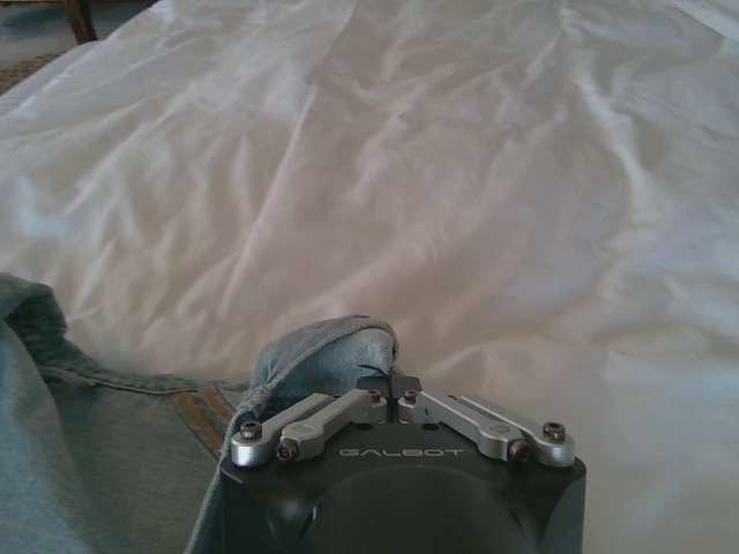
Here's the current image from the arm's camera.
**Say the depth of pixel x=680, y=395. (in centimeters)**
30.1 centimeters

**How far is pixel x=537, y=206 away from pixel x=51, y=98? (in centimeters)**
68.2 centimeters

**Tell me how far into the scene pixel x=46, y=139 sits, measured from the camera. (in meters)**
0.562 meters

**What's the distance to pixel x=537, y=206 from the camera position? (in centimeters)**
43.3 centimeters

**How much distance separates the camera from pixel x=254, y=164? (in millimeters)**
502 millimeters

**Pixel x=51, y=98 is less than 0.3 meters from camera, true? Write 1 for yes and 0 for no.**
0

